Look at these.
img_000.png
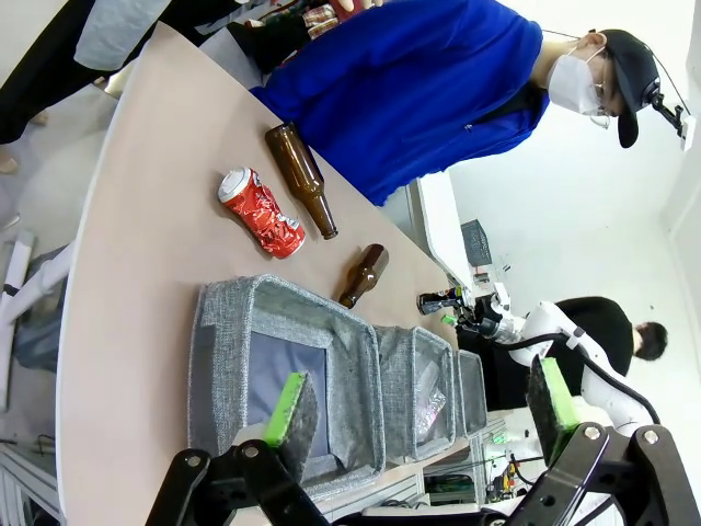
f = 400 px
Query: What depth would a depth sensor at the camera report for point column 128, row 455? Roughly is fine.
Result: approx. 27 cm
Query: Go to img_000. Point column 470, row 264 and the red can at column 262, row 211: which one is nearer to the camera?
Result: the red can at column 262, row 211
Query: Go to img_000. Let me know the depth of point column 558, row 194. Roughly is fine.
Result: approx. 304 cm
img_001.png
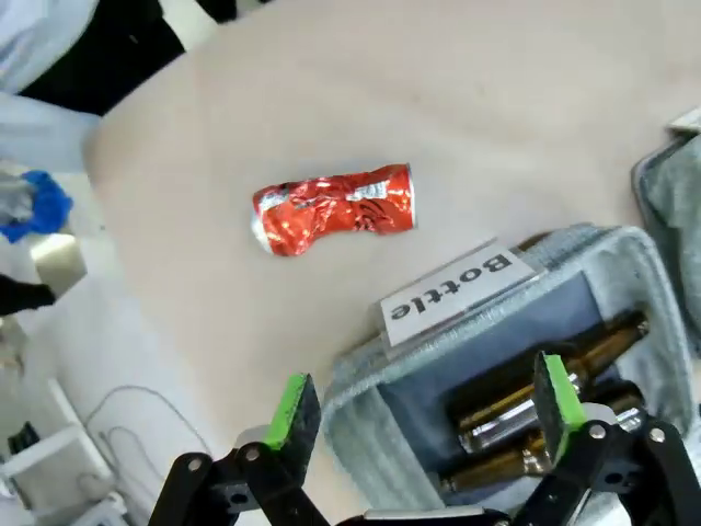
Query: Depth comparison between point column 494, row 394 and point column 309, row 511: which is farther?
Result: point column 494, row 394
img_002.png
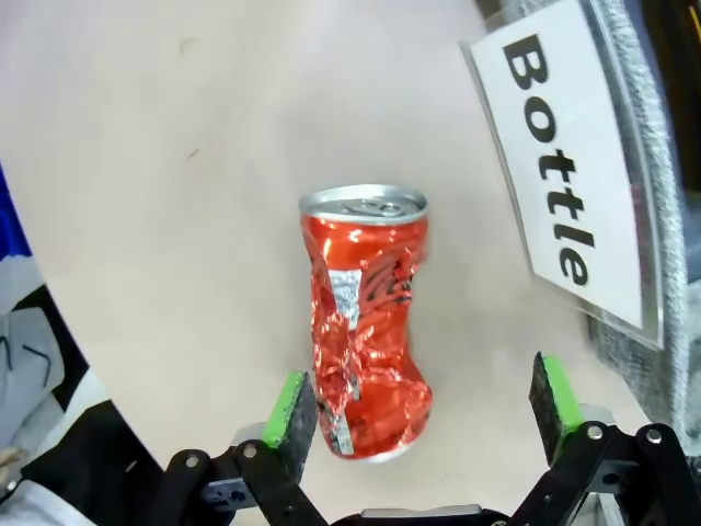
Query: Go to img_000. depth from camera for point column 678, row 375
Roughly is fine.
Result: approx. 243 cm
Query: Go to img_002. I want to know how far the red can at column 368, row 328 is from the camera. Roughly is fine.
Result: approx. 16 cm
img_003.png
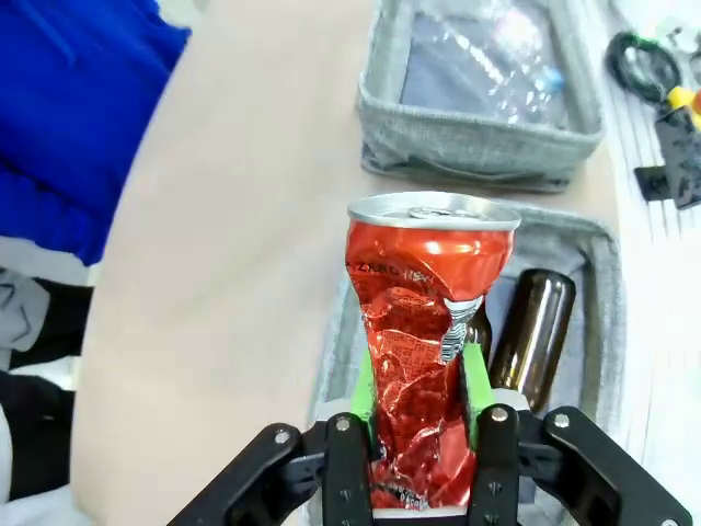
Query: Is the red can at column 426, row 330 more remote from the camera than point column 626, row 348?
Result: no
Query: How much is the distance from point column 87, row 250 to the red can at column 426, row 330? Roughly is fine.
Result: approx. 63 cm
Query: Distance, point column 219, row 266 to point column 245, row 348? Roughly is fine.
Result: approx. 9 cm
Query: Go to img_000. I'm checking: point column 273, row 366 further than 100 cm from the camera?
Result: no
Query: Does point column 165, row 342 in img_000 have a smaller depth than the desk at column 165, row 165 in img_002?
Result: no
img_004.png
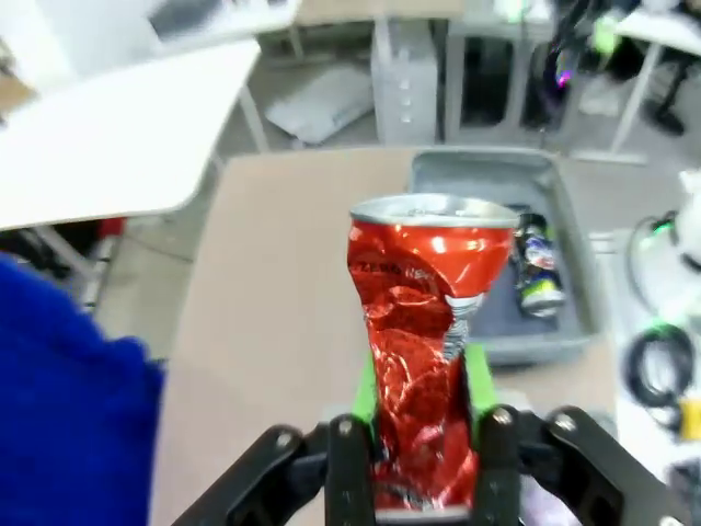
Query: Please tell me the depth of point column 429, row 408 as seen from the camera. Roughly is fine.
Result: approx. 11 cm
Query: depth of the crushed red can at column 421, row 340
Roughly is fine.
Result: approx. 11 cm
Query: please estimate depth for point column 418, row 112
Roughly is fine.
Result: approx. 162 cm
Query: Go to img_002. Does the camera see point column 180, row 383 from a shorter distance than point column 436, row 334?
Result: no
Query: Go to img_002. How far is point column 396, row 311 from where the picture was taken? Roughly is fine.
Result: approx. 17 cm
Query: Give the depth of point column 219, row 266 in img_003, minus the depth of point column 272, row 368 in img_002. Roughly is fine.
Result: 18 cm
